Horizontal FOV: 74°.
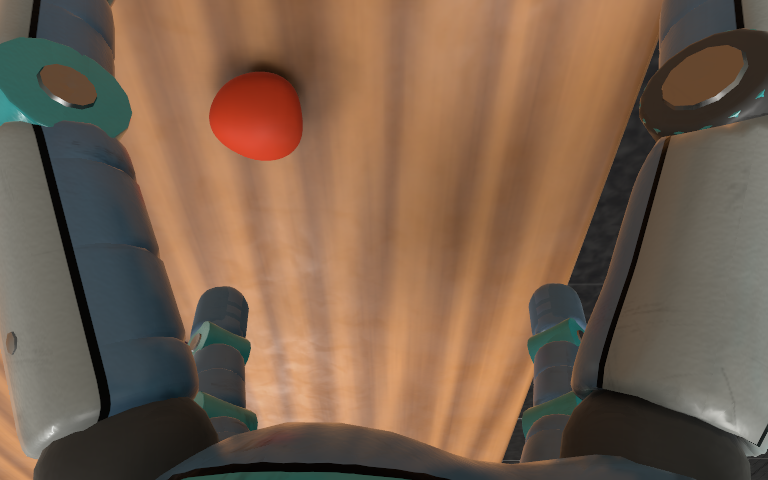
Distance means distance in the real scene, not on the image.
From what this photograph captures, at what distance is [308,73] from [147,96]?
4.23 inches

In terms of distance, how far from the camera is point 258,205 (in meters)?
0.40

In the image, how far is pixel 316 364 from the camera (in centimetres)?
55.6

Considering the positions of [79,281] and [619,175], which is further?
[619,175]

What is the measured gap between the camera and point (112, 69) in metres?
0.07

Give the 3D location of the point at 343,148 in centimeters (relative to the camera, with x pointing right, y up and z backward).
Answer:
(-2.9, 6.5, -36.0)

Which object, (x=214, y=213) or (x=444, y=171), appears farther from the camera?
(x=214, y=213)

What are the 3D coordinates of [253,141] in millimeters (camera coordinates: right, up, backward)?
(-75, 57, -293)

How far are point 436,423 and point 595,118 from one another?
0.45 metres

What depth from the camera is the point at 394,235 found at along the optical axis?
0.42 m

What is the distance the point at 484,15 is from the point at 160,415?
0.30m

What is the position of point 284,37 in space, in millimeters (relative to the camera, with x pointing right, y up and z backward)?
(-59, 121, -304)

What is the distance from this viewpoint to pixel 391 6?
0.957ft

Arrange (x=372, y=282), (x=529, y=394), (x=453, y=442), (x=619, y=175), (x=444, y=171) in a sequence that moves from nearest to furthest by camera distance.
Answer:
(x=444, y=171) → (x=372, y=282) → (x=453, y=442) → (x=619, y=175) → (x=529, y=394)

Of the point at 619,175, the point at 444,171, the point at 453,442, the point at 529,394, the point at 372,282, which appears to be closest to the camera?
the point at 444,171

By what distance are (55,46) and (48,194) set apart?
0.071 ft

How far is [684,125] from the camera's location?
0.186 feet

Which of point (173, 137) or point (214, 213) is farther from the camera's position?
point (214, 213)

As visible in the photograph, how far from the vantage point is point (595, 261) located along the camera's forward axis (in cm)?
168.7

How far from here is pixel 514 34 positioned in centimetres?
30.3

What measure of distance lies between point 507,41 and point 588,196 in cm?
14.7

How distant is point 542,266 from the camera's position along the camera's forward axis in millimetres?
447

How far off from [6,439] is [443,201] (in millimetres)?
692
